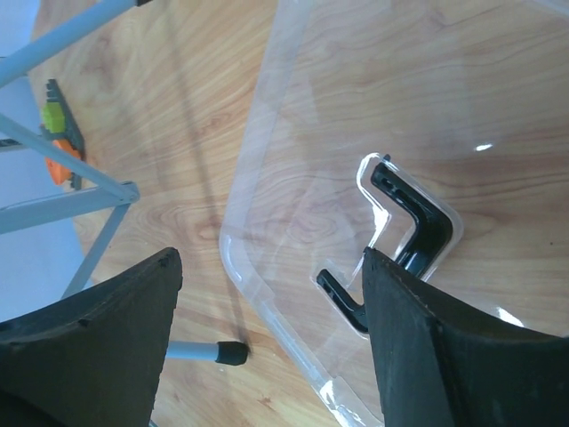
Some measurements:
What's the distance to the point at x=121, y=117 from the camera position (m)?
~0.419 m
What's the distance to the point at x=83, y=204 from the camera position (m)?
~0.334 m
What's the distance to the point at x=492, y=108 from the camera position (m)?
~0.137 m
What's the distance to the point at x=408, y=167 from the camera position (m)?
~0.169 m
What's the distance to the point at x=260, y=77 from the camera position (m)?
~0.228 m
What's the distance to the point at x=12, y=84 from the camera position (m)?
~0.765 m
